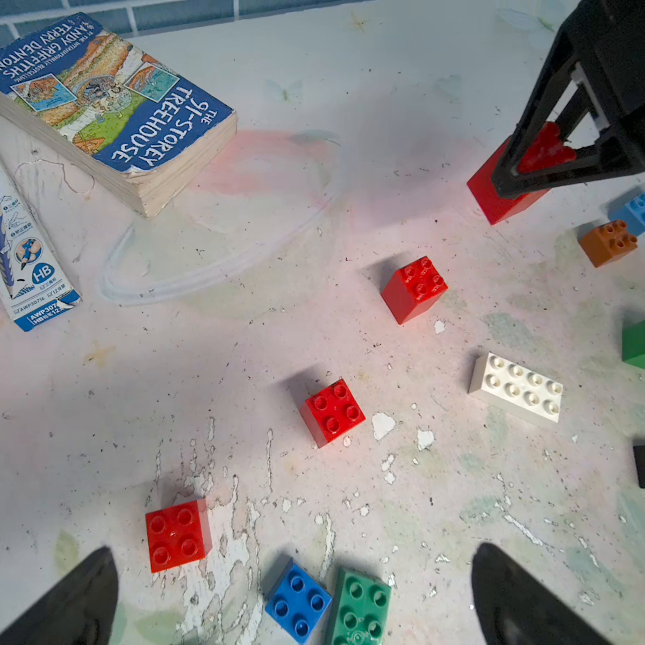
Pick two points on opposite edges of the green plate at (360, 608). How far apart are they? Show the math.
Actual span ~ 3.4 cm
Edges: (335, 605), (387, 615)
Span in pixels = sqrt((387 - 335)**2 + (615 - 605)**2) = 53 px
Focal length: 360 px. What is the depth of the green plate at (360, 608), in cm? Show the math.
Depth = focal length * actual span / span in pixels = 360 * 3.4 / 53 = 23.1 cm
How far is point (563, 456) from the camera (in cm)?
29.1
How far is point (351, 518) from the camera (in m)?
0.263
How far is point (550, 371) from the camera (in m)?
0.312
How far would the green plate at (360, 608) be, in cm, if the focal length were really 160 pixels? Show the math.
Depth = focal length * actual span / span in pixels = 160 * 3.4 / 53 = 10.3 cm
